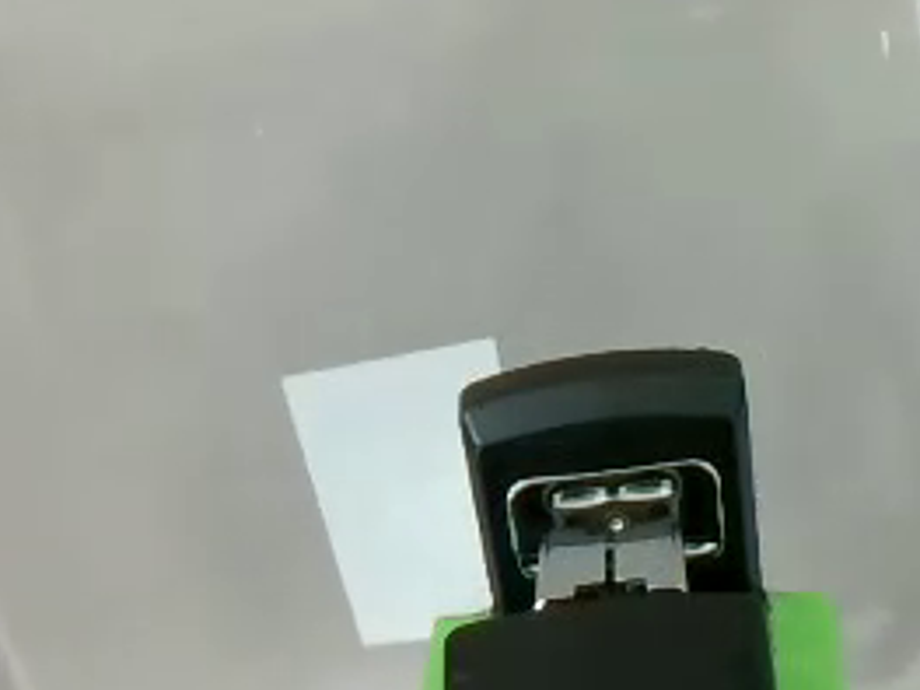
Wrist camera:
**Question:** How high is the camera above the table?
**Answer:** roughly 188 millimeters

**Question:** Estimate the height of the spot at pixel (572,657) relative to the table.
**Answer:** roughly 101 millimeters

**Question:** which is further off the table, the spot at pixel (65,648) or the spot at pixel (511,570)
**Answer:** the spot at pixel (511,570)

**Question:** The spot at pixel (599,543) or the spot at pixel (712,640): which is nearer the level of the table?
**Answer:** the spot at pixel (599,543)

